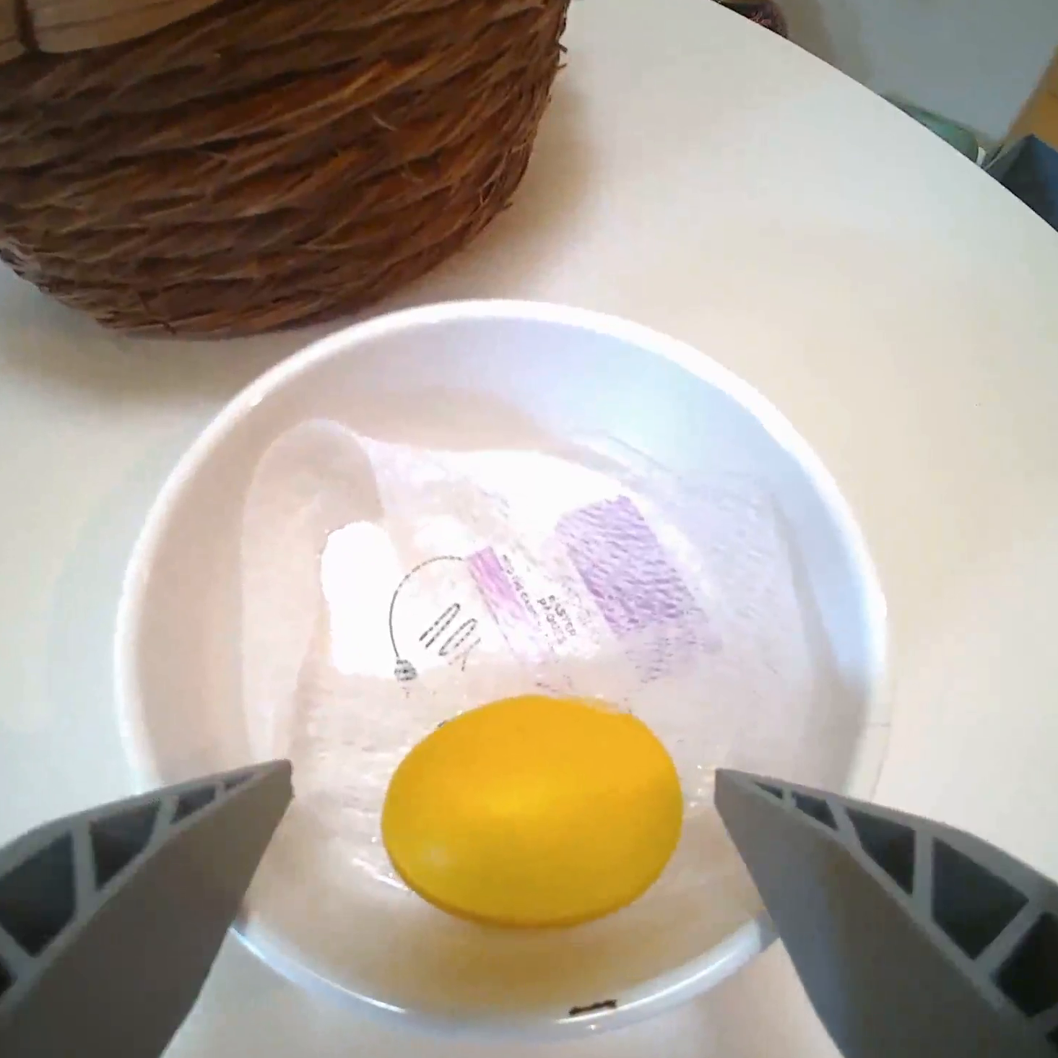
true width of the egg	0.048 meters
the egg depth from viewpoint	0.105 meters
